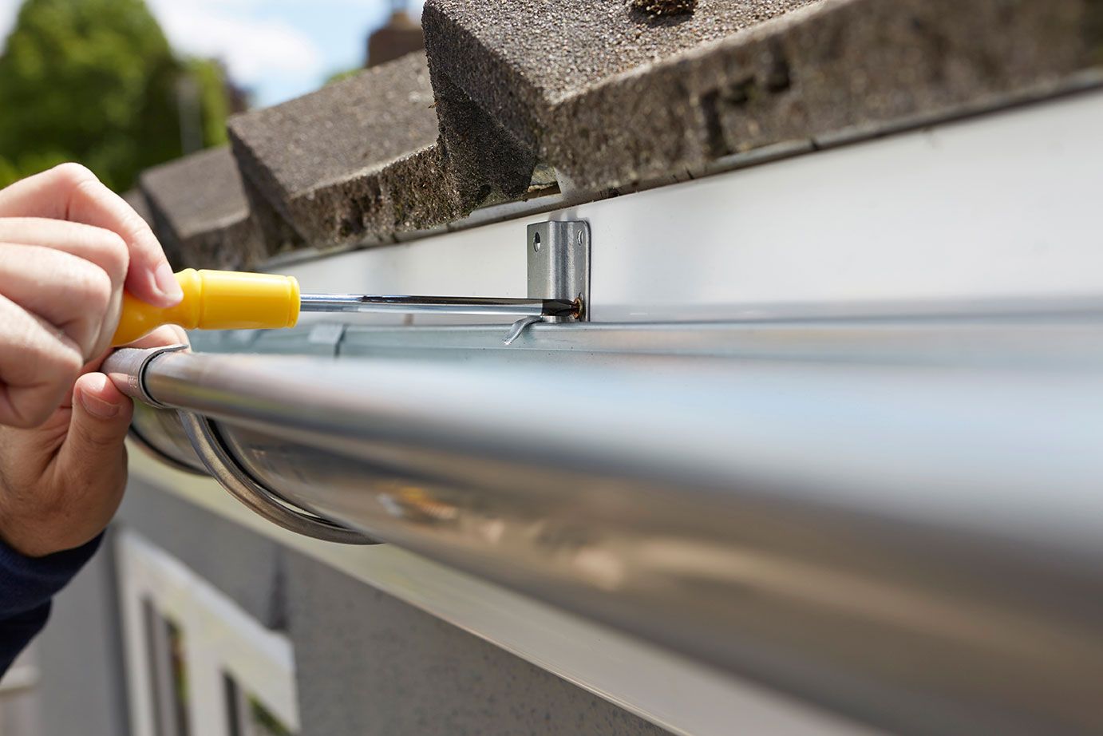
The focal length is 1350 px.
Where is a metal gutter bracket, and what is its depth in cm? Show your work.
Position in the image: (557, 269)
Edges: (511, 343), (569, 219)
Size in pixels = sqrt((569 - 511)^2 + (343 - 219)^2) = 137 px
True size: about 5.6 cm
Distance from the camera = focal length * true size / size in pixels = 1350 * 5.6 / 137 = 55.2 cm
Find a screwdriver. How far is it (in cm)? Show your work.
Position in the image: (287, 305)
Edges: (124, 305), (578, 305)
Size in pixels = 578 - 124 = 454 px
True size: about 16.4 cm
Distance from the camera = focal length * true size / size in pixels = 1350 * 16.4 / 454 = 48.8 cm
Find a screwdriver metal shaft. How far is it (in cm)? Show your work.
Position in the image: (433, 305)
Edges: (299, 302), (577, 309)
Size in pixels = sqrt((577 - 299)^2 + (309 - 302)^2) = 278 px
True size: about 11.1 cm
Distance from the camera = focal length * true size / size in pixels = 1350 * 11.1 / 278 = 53.9 cm
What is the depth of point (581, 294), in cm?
55.3
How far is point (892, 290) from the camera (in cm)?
43.4
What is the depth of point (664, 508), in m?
0.349
